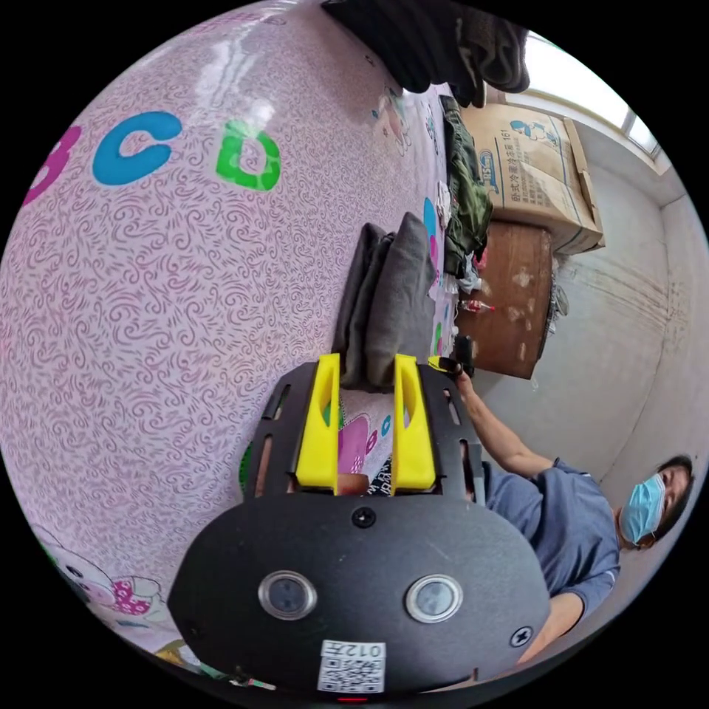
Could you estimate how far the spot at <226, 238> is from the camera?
8.9 cm.
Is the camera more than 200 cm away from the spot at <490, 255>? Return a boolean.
False
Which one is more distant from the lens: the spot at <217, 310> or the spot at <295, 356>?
The spot at <295, 356>.
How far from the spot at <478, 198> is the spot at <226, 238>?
108.2 cm.
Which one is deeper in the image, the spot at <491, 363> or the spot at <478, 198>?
The spot at <491, 363>.
